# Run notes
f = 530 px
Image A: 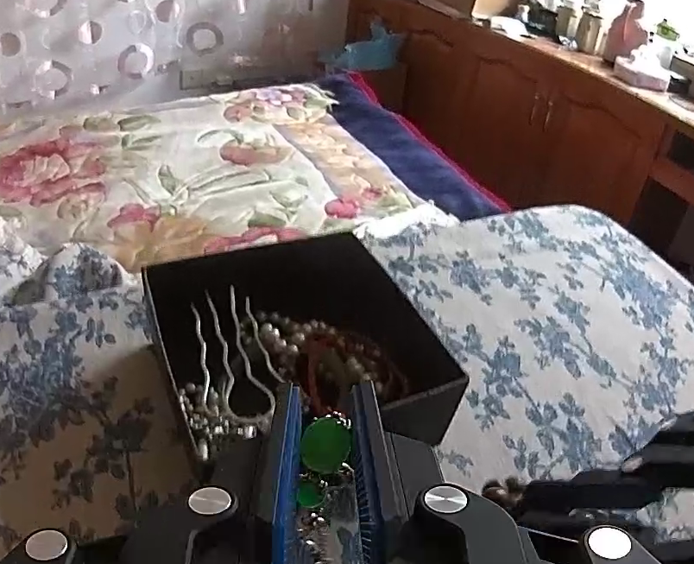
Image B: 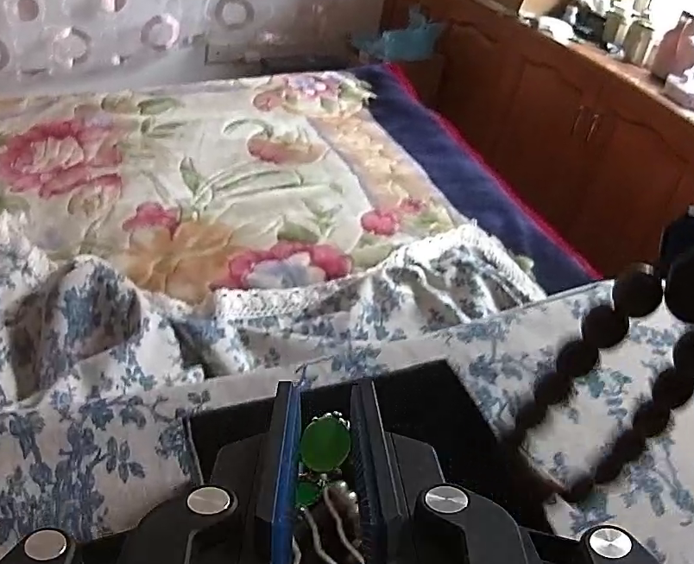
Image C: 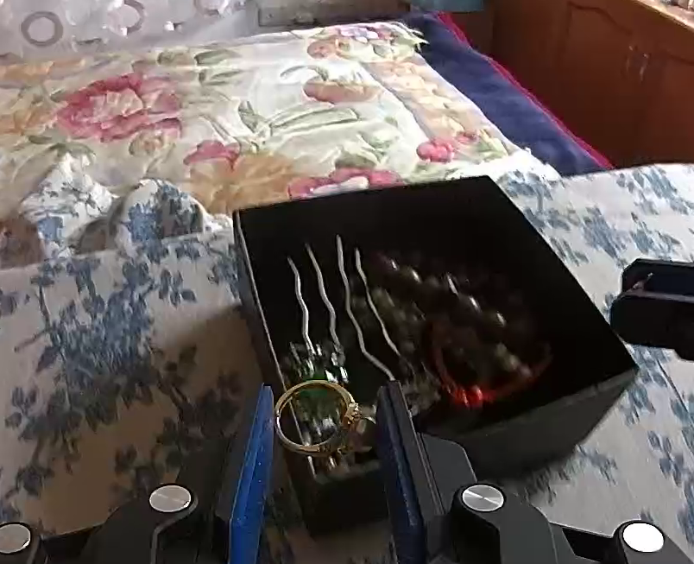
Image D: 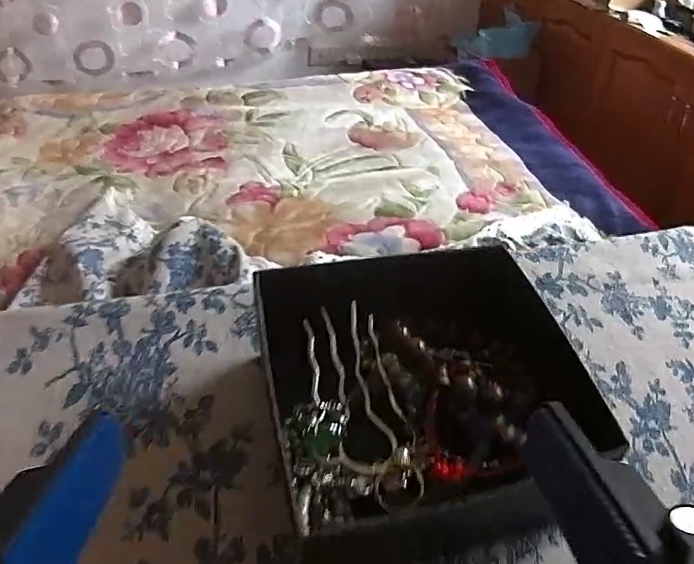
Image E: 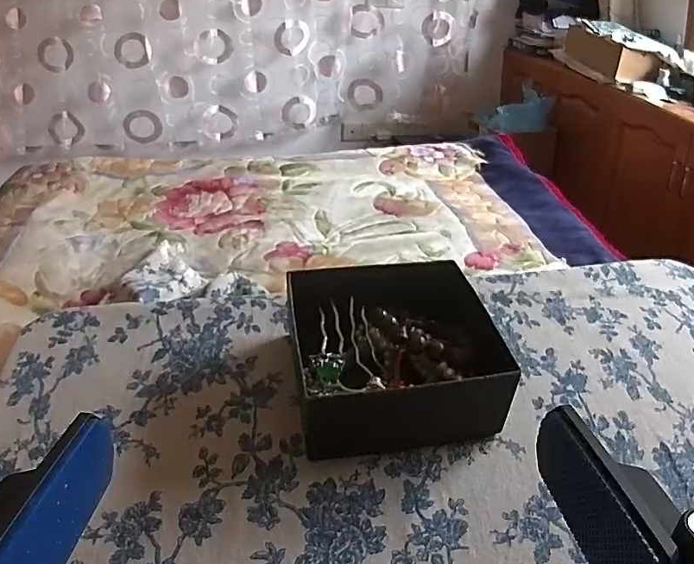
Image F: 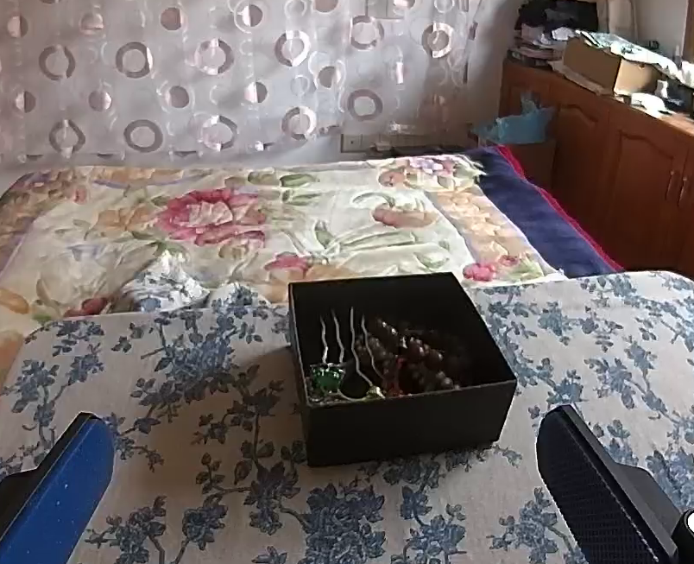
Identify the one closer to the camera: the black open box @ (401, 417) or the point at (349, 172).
black open box @ (401, 417)
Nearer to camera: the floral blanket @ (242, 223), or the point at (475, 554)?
point at (475, 554)
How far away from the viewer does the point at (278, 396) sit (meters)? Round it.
0.37
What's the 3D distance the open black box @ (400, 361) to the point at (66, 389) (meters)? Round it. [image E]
0.24
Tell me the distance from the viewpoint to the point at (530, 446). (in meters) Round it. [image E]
0.32
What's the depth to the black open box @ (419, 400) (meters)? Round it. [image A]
0.23
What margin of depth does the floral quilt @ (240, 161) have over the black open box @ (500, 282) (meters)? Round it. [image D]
0.73
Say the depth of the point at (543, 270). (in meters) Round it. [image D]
0.34
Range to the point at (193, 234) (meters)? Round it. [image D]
0.67
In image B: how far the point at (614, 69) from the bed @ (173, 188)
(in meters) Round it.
1.21
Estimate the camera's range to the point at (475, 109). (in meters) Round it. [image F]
2.31
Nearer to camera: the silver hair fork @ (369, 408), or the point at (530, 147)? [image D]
silver hair fork @ (369, 408)
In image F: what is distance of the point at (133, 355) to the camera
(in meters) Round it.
0.40
